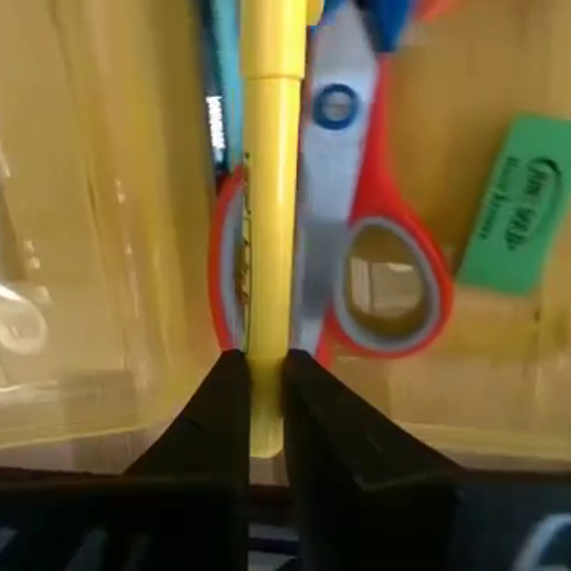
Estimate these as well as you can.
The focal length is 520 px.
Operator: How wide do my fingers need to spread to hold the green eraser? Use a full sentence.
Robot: To grasp the green eraser, the gripper must open about 20 millimeters.
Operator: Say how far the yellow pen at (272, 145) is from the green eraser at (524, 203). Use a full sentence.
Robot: The vector from the yellow pen to the green eraser has a length of 82 millimeters.
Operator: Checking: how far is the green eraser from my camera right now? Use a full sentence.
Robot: The estimated depth of the green eraser from the camera is 131 millimeters.
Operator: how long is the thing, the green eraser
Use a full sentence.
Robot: The span of the green eraser along its longest direction is 45 millimeters.
